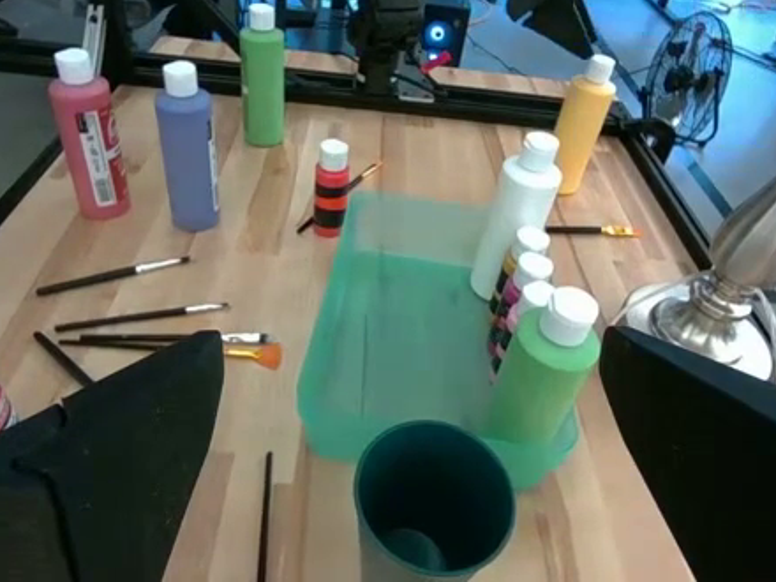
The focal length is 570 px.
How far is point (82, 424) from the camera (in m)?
0.067
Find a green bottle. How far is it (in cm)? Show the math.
Position in the image: (260, 37)
Endpoints: (261, 4), (265, 145)
Size in the image = sqrt((265 - 261)**2 + (145 - 4)**2) = 141 px
True size ~ 16.3 cm
Distance from the camera = focal length * true size / size in the image = 570 * 16.3 / 141 = 65.9 cm
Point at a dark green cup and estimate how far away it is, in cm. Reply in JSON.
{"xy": [432, 491], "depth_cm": 34.5}
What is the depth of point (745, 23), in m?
4.109
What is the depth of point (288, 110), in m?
0.798
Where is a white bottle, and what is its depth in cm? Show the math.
Position in the image: (522, 201)
Endpoints: (492, 208), (544, 225)
Size in the image = sqrt((544 - 492)**2 + (225 - 208)**2) = 55 px
True size ~ 4.5 cm
Distance from the camera = focal length * true size / size in the image = 570 * 4.5 / 55 = 46.6 cm
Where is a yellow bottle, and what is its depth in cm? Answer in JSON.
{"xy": [589, 96], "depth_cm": 62.2}
